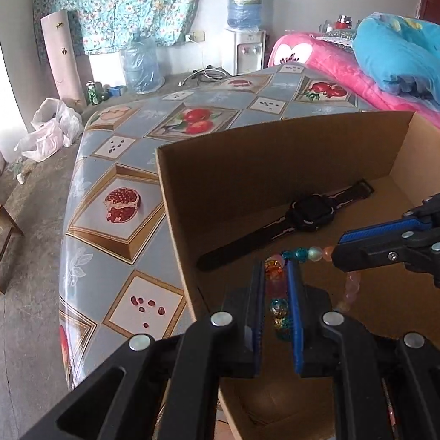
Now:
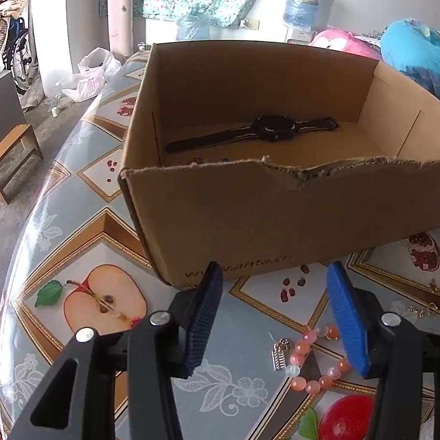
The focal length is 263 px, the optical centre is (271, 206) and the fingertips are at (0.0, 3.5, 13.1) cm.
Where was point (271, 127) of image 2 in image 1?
[310, 219]
